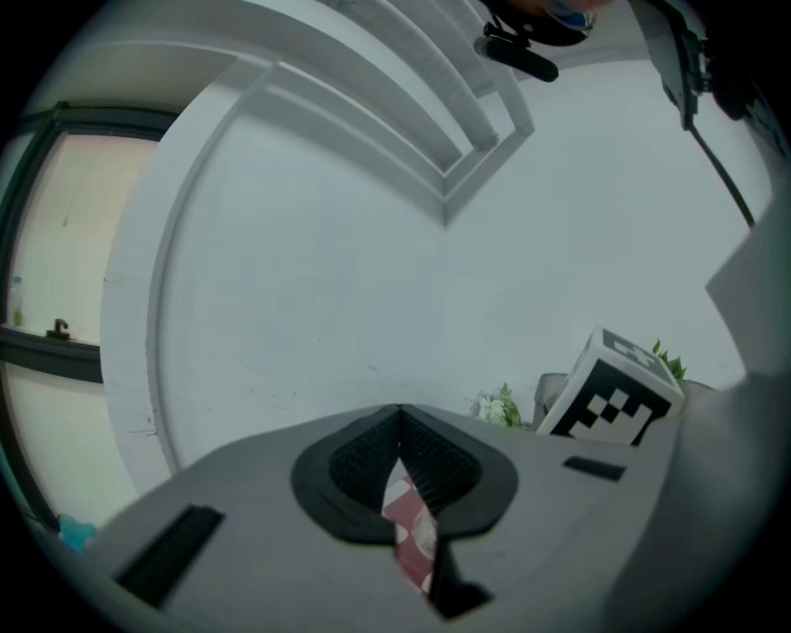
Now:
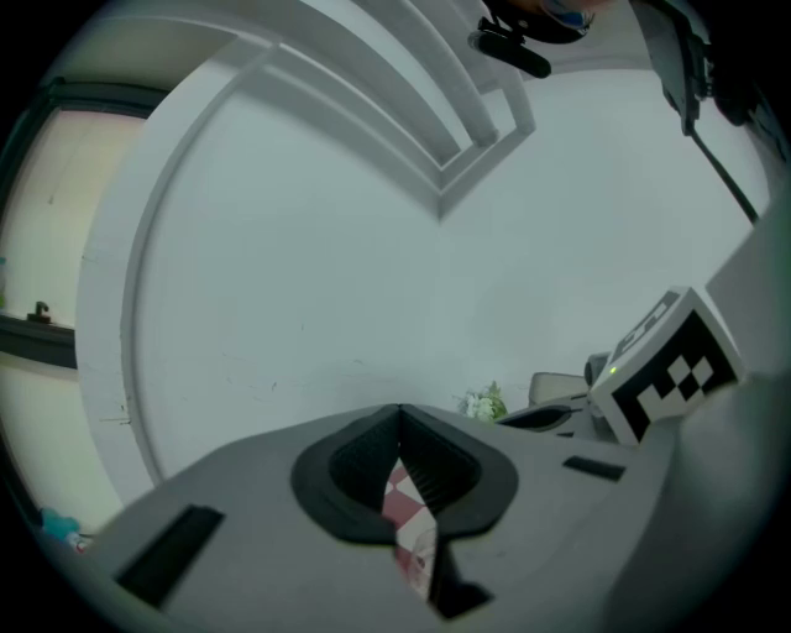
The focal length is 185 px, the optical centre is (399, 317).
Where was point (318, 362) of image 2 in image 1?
[335, 371]
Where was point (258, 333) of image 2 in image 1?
[278, 345]
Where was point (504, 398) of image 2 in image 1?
[515, 399]
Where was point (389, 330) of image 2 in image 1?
[401, 337]
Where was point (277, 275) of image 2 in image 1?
[294, 290]
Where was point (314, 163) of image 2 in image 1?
[322, 180]
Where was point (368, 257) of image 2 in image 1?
[378, 268]
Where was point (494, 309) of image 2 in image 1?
[503, 312]
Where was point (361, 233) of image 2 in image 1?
[370, 245]
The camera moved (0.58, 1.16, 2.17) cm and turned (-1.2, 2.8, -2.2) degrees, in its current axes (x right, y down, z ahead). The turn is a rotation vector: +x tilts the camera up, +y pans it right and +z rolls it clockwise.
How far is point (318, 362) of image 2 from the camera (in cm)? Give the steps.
Match in image 1: (335, 371)
Lens distortion: small
Corrected for the turn = (335, 371) rotated by (1.2, -2.8, 2.2) degrees = (323, 365)
Disparity in x = 323 − 318 = 5 px, too small to triangulate
Depth by eye ≈ 42.4 cm
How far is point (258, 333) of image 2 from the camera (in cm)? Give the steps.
Match in image 1: (278, 345)
Lens distortion: too large to triangulate
Depth by eye ≈ 32.0 cm
